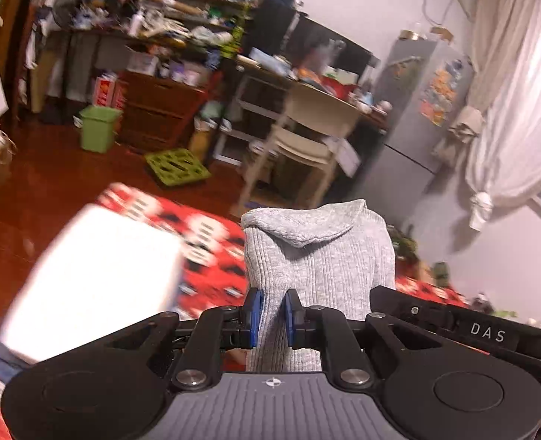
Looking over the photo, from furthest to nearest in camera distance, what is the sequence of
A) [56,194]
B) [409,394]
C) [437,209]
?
[437,209] > [56,194] > [409,394]

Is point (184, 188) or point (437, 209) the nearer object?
point (184, 188)

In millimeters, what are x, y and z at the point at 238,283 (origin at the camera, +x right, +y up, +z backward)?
(-49, -97, -420)

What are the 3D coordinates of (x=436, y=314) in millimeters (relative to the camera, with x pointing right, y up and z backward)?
(118, -67, -165)

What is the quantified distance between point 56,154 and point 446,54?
2.399 meters

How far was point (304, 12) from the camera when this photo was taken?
59.38 inches

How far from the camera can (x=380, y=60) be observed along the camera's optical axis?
1771 mm

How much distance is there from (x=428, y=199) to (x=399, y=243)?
41.1cm

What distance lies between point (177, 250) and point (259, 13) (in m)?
1.493

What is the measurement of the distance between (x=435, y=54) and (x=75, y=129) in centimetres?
238.3

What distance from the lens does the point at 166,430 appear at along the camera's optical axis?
0.040 m

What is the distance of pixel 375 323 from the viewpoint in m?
0.085

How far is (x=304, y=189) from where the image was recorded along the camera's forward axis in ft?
5.639

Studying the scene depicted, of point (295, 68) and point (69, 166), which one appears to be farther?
point (295, 68)

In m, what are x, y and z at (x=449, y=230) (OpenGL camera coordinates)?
(1.176, -0.059, -1.555)

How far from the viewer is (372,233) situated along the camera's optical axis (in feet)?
0.709

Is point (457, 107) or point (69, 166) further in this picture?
point (457, 107)

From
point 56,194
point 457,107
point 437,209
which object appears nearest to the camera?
point 56,194

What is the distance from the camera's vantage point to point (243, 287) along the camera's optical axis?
419mm

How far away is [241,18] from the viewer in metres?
1.379

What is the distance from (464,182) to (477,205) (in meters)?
0.333

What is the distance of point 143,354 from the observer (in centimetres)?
6.3

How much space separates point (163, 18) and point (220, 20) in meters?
0.371
